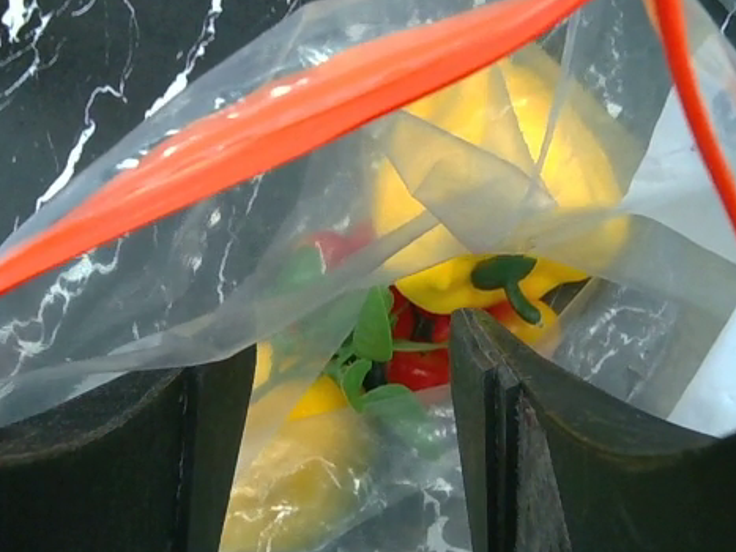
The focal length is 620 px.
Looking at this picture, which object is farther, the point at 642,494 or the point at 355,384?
the point at 355,384

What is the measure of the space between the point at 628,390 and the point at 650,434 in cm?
16.6

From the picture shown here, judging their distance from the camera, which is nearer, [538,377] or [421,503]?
[538,377]

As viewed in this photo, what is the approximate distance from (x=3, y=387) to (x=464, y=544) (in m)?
0.230

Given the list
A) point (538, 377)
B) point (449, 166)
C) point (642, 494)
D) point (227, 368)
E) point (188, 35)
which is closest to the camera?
point (642, 494)

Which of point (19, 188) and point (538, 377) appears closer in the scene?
point (538, 377)

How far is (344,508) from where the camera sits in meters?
0.247

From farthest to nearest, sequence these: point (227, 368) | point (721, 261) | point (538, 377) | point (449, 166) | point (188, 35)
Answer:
point (188, 35)
point (721, 261)
point (449, 166)
point (227, 368)
point (538, 377)

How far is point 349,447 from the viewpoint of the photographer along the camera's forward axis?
24.3 centimetres

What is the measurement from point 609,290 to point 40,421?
197 mm

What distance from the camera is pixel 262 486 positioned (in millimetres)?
249

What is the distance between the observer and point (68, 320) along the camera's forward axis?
0.295m

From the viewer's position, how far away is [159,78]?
0.307 m

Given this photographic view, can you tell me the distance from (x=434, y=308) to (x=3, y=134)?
26.8cm

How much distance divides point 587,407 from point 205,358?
65 mm

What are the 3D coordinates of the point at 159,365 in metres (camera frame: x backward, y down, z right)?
(-0.104, 0.015, -0.034)

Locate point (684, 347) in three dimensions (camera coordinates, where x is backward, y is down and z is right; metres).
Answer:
(-0.212, 0.025, 0.110)

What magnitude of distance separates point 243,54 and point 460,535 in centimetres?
23.1

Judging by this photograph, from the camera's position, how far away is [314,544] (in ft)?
0.826

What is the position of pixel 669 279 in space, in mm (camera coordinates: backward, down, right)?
(-208, 1, 103)

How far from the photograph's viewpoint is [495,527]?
0.109 meters

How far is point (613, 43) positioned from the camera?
232 millimetres

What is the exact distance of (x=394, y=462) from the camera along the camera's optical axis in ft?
0.796
